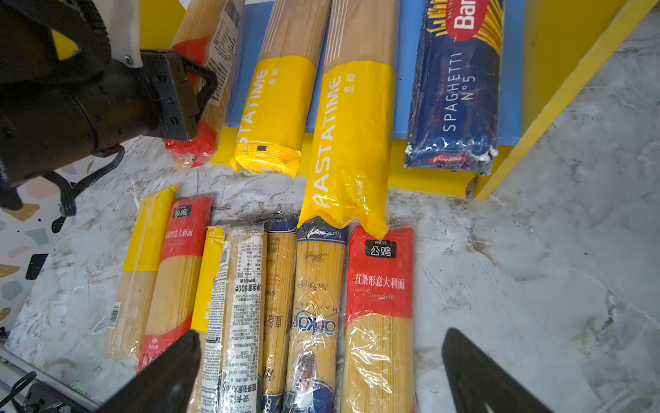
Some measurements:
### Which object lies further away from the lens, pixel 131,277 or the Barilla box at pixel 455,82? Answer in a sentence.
Of pixel 131,277 and the Barilla box at pixel 455,82, the one sitting further away is pixel 131,277.

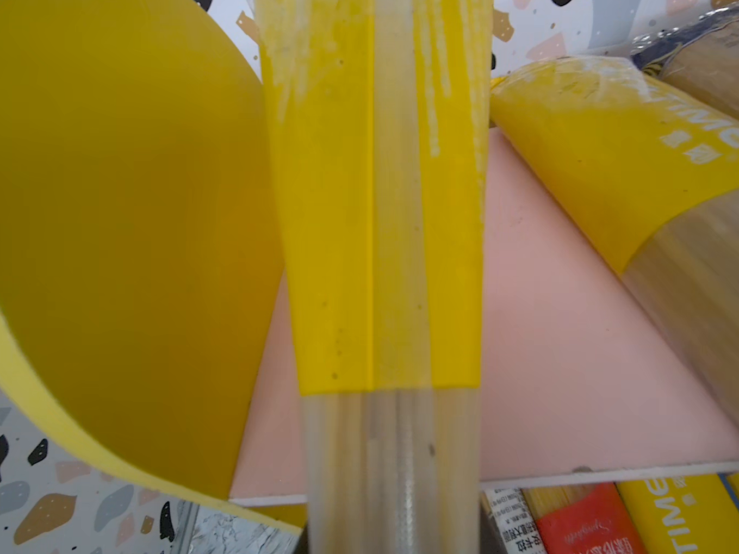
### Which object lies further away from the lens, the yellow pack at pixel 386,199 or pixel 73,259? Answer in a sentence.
Of the yellow pack at pixel 386,199 and pixel 73,259, the one sitting further away is pixel 73,259.

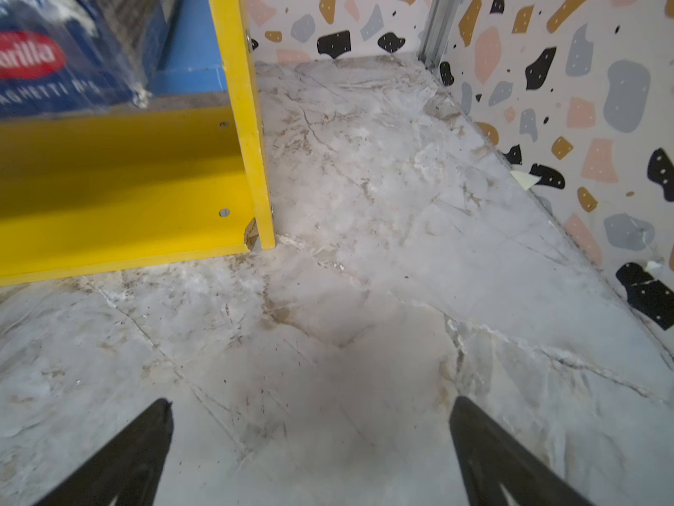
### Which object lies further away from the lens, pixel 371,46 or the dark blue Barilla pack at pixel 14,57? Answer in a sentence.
Of pixel 371,46 and the dark blue Barilla pack at pixel 14,57, the one sitting further away is pixel 371,46.

